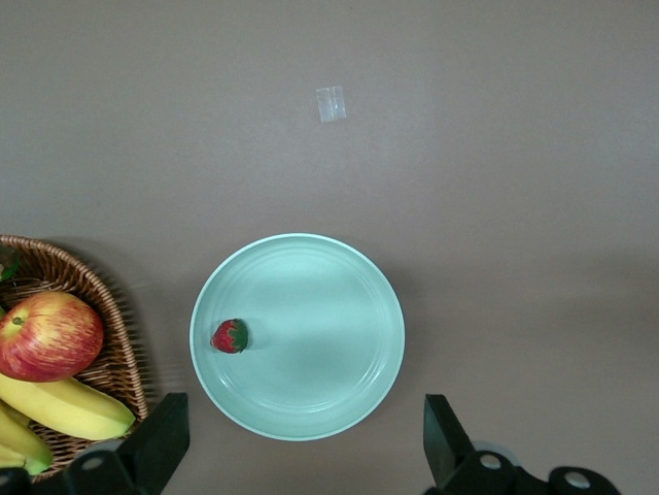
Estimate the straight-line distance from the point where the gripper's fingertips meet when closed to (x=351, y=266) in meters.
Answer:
0.223

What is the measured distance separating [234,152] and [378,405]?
0.287 meters

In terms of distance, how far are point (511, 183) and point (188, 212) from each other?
0.309m

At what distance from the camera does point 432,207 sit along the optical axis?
1.257ft

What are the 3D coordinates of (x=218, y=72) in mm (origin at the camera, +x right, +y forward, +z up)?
(-104, 362, 163)

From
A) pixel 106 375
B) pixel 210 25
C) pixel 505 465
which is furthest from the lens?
pixel 106 375

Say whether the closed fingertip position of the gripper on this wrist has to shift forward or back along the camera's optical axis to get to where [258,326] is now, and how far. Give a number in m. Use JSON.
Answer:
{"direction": "forward", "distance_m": 0.222}

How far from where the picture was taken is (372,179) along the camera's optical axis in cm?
37.8

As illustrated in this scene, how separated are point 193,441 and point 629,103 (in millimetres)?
541

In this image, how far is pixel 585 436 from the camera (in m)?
0.416

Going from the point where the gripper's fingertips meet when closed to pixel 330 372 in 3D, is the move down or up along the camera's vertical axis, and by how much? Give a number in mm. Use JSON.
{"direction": "down", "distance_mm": 57}

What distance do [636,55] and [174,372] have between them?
1.761 ft

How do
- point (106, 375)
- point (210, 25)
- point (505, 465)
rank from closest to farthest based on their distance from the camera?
point (505, 465), point (210, 25), point (106, 375)

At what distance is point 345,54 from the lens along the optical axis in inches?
14.32

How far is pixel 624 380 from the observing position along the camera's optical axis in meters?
0.410

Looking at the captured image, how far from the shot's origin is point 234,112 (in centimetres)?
36.6

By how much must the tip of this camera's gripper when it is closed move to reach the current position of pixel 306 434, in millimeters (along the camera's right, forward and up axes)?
(-15, 218, -113)

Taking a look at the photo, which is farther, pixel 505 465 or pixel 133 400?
pixel 133 400

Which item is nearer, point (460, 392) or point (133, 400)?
point (133, 400)

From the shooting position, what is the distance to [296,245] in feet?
1.219

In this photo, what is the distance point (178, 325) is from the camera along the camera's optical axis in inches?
15.24

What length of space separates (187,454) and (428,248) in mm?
319

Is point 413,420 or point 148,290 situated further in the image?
point 413,420

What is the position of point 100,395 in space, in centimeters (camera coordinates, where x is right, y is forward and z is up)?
(-21.2, 36.1, -13.1)

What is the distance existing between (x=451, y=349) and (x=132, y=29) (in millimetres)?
424

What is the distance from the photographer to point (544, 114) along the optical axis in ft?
1.234

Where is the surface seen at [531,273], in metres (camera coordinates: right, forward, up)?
(0.198, 0.394, -0.022)
